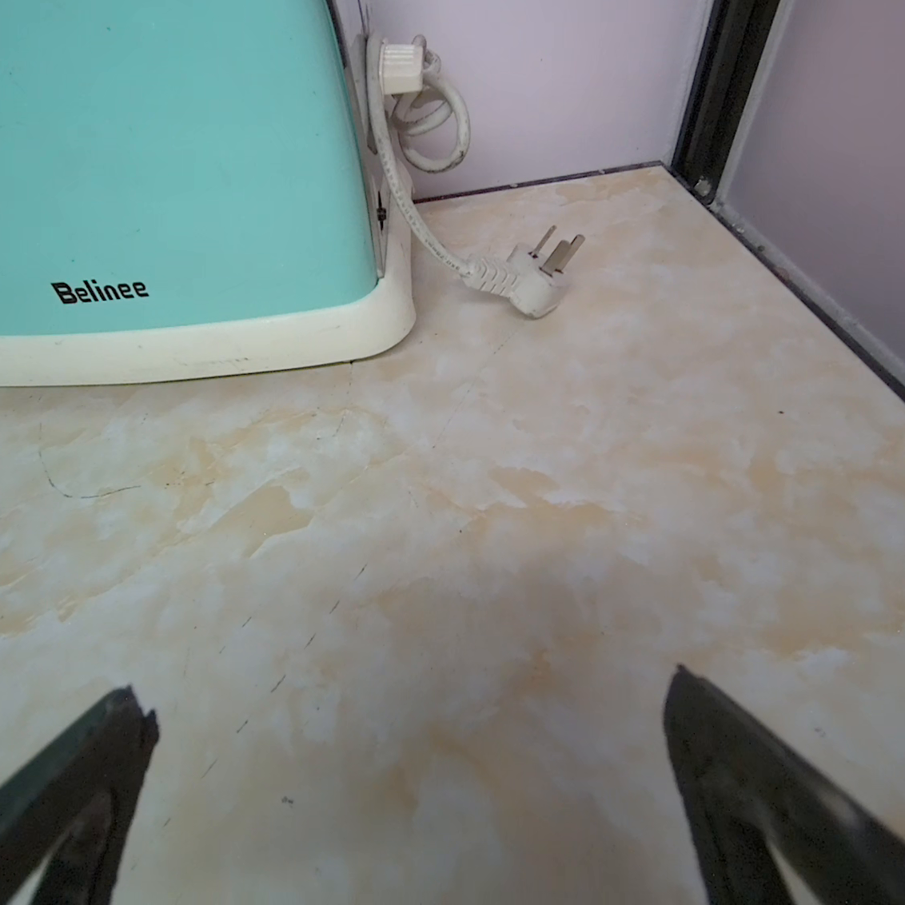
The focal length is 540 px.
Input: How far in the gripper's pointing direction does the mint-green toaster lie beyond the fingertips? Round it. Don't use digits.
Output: seventeen centimetres
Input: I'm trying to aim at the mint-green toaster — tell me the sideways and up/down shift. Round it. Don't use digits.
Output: left: fourteen centimetres and up: eight centimetres
